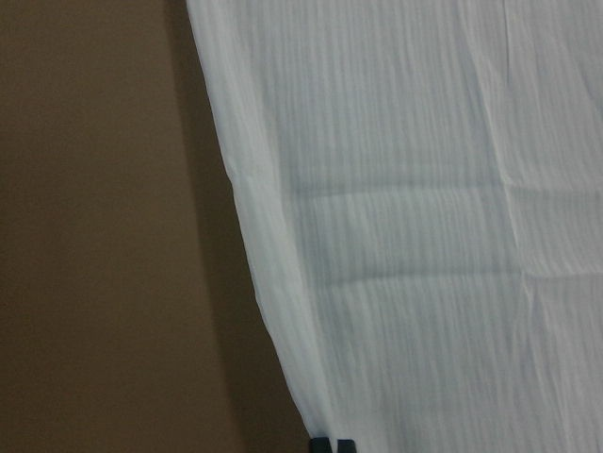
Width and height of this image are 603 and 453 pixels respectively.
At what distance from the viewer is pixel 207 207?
0.662 feet

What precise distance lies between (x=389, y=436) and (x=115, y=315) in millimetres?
129

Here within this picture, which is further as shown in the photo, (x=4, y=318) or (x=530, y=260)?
(x=530, y=260)

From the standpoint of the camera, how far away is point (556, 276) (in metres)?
0.209

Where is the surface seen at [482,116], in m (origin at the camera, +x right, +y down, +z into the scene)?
(0.091, -0.057, 0.221)

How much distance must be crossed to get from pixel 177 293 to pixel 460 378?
0.132 meters

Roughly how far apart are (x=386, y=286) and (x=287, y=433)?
0.077 metres

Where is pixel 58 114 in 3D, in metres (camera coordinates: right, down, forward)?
(-0.113, -0.053, 0.204)

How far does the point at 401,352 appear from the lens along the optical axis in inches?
7.71

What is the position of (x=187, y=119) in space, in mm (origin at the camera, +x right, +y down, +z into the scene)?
(-54, -52, 209)

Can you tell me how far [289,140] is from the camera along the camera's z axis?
0.687 feet

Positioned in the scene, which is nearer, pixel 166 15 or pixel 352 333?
pixel 352 333

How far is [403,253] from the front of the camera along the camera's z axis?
204mm

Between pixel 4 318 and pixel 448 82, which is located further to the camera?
pixel 448 82

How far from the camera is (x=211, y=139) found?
0.208 metres

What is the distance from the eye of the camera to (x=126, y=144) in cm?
20.4

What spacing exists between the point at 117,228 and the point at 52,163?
0.043m

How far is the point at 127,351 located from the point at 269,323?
0.063 meters

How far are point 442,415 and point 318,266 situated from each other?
0.085 metres

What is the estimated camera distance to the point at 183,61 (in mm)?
214

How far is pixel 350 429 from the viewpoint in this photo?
188 millimetres
